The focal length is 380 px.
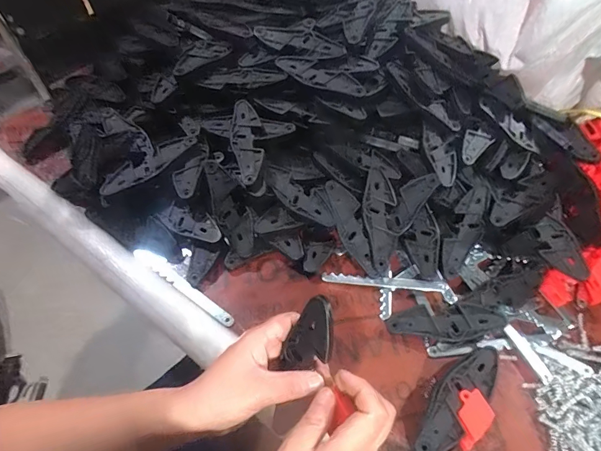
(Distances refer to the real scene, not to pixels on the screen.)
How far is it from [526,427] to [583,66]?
479mm

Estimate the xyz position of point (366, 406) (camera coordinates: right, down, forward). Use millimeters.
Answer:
(48, 131, 275)

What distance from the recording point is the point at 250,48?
53.1cm

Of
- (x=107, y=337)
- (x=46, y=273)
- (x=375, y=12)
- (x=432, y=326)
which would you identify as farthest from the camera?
(x=46, y=273)

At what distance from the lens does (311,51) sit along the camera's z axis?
517 mm

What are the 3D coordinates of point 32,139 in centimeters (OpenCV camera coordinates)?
(-38.6, -12.5, 59.0)

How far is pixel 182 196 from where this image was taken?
0.474 metres

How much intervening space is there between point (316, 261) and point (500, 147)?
0.937 feet

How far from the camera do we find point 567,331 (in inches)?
16.69

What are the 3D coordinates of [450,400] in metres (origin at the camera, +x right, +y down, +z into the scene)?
(0.144, 0.168, 0.358)

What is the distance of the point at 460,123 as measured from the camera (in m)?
0.492

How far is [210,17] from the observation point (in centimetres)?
60.3

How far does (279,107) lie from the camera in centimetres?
50.0

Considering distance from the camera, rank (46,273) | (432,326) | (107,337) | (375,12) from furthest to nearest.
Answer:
(46,273) > (107,337) > (375,12) > (432,326)

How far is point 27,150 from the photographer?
590mm

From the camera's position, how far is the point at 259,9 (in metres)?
0.596

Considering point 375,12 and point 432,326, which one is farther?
point 375,12

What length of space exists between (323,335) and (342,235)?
6.24 inches

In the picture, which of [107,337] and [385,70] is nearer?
[385,70]

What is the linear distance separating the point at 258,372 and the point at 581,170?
1.526 ft

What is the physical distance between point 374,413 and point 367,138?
1.125 feet

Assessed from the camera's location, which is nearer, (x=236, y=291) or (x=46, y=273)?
(x=236, y=291)
